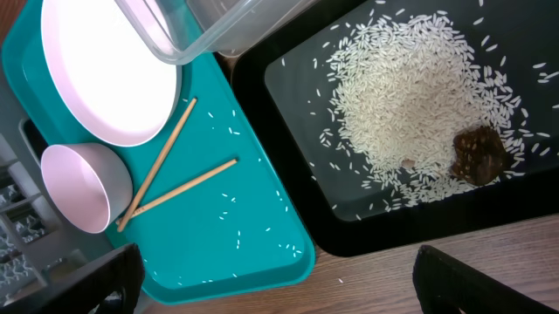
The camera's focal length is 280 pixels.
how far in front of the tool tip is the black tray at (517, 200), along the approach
10.3 centimeters
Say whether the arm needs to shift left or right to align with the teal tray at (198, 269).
Left
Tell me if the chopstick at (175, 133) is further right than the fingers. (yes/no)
No
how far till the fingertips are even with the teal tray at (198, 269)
20.6 centimeters
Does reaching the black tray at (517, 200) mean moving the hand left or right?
Right
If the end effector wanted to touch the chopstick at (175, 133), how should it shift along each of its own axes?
Left by 11.1 centimeters / down by 3.5 centimeters / forward by 21.8 centimeters
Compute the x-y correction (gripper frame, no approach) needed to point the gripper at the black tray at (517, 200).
Right by 17.6 centimeters / down by 4.4 centimeters
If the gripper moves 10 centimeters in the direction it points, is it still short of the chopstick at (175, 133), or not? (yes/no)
Yes
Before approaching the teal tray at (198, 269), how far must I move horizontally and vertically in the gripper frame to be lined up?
Left by 10.6 centimeters / down by 22.2 centimeters
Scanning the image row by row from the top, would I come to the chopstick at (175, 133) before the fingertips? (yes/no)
Yes
